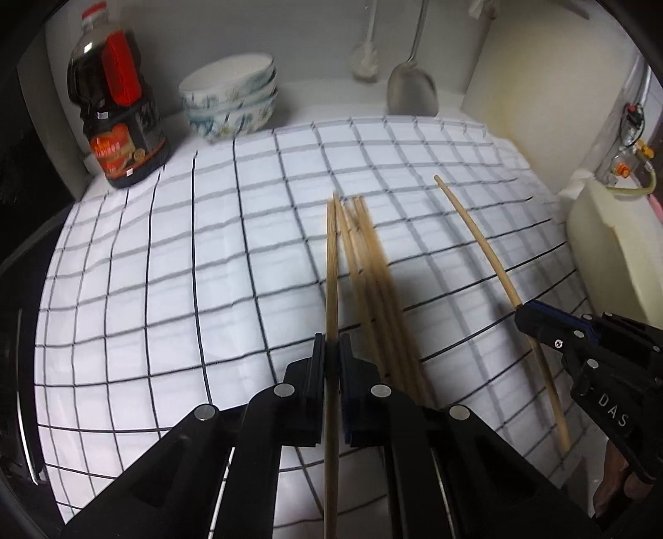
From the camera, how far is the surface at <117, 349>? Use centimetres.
14 cm

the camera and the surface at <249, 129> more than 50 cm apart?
no

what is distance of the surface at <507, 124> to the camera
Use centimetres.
32 cm

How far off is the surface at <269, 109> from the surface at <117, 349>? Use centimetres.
29 cm

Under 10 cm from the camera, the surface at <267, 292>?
no

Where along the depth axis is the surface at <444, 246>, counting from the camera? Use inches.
8 in

